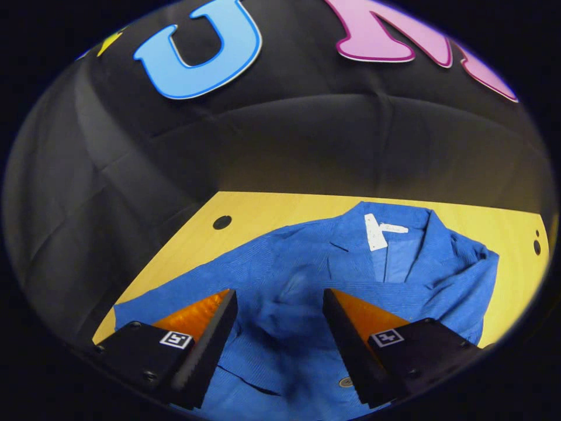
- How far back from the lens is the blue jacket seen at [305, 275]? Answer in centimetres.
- 26.0 cm
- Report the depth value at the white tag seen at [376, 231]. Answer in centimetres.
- 30.2 cm
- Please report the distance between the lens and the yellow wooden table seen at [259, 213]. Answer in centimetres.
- 44.8 cm
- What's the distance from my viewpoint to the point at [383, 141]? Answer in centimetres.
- 27.3 cm
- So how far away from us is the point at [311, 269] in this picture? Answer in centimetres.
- 26.7 cm
